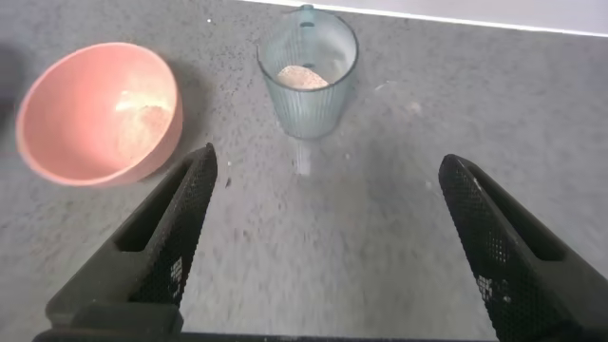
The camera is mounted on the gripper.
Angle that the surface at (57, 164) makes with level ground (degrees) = 64 deg
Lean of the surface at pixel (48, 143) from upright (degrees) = 24 deg
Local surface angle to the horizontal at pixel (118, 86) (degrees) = 79 deg
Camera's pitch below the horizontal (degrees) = 70 deg
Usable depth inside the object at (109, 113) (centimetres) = 6.5 centimeters
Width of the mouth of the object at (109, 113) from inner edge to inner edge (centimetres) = 13.7 centimeters
